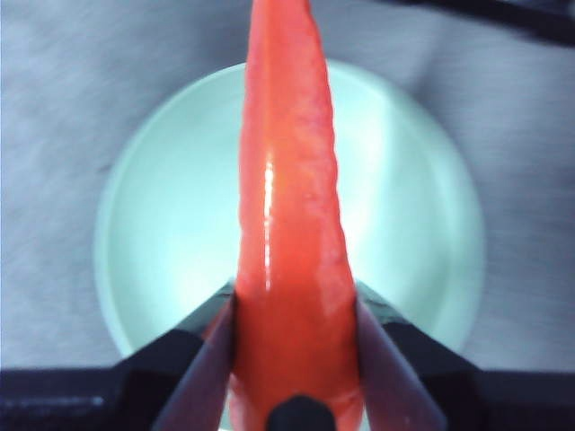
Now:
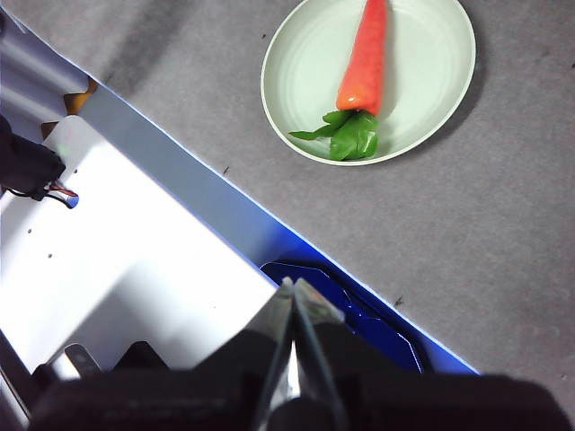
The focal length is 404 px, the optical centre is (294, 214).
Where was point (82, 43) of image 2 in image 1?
out of view
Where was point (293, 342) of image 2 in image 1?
on the gripper
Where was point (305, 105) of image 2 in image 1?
[182, 290]
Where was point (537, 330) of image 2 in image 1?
out of view
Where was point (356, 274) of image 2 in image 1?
out of view
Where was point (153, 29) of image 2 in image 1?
out of view
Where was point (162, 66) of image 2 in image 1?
out of view
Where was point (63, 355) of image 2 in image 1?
out of view
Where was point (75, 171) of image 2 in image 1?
out of view
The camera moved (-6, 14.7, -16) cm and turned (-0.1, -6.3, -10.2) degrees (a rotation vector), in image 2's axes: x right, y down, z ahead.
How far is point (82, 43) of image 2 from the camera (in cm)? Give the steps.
In image 1: out of view, so can't triangulate
Depth by eye ≈ 54.6 cm
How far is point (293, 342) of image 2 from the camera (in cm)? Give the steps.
In image 1: it moves with the camera, so can't triangulate
Depth by eye ≈ 11.8 cm
